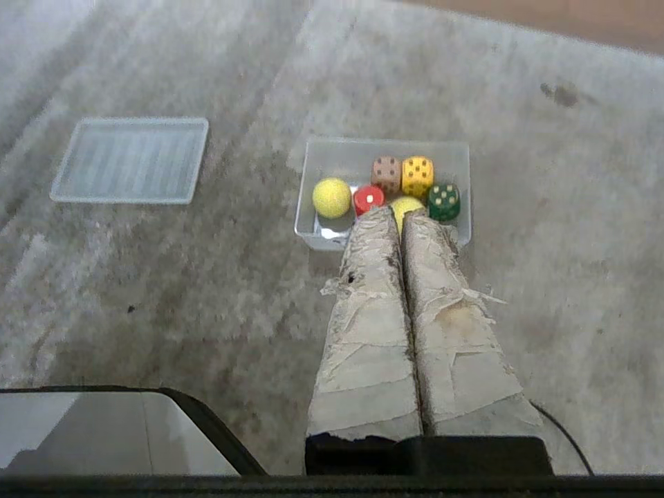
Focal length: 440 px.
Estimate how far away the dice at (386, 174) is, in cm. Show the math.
Real size ≈ 6.4 cm
Endpoints: (385, 195), (387, 156)
Size in pixels = √((387 - 385)² + (195 - 156)²) = 39 px
Depth = focal length × real size / size in pixels = 440 × 6.4 / 39 = 72.2 cm
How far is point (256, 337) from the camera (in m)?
0.700
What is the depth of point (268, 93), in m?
0.886
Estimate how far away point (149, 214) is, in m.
0.797
